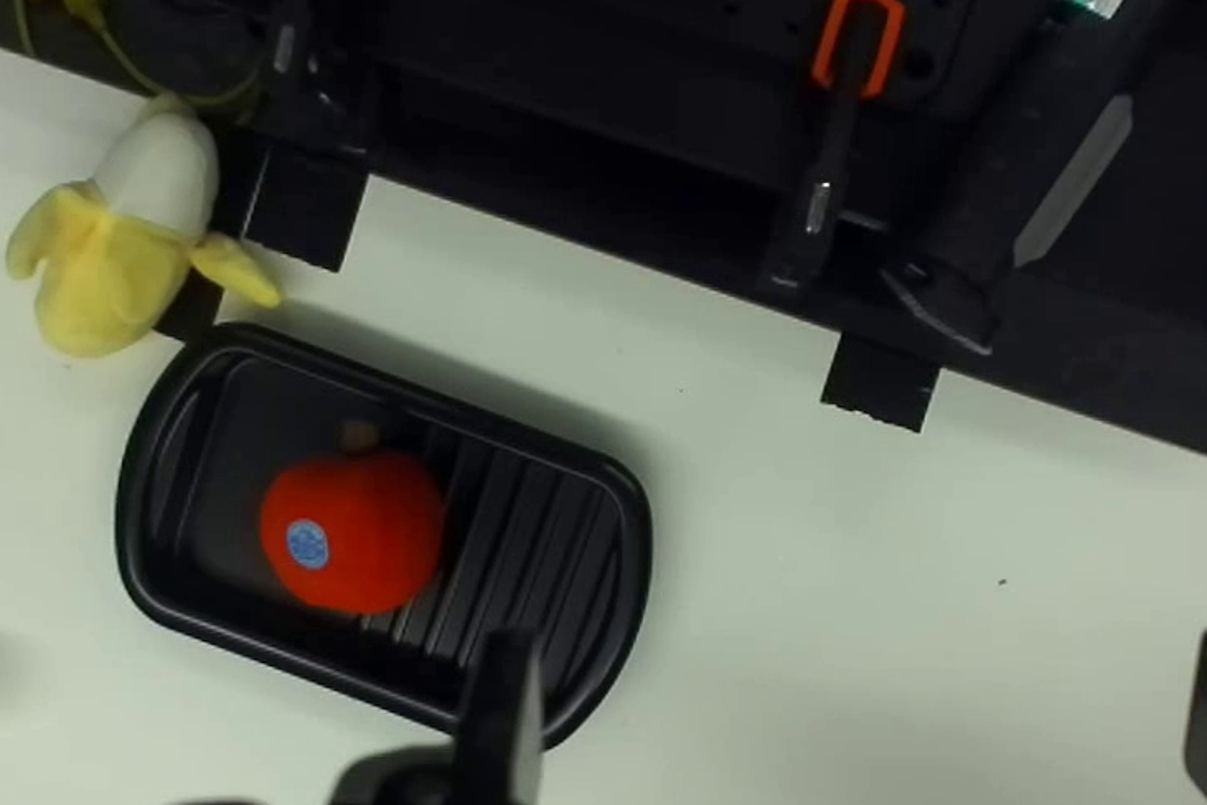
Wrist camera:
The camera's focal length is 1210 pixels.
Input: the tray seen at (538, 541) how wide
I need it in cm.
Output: 15.2 cm
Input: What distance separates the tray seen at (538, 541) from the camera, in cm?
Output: 58.3 cm
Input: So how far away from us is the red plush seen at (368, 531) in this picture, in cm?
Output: 52.3 cm
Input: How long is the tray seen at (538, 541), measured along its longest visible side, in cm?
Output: 25.8 cm
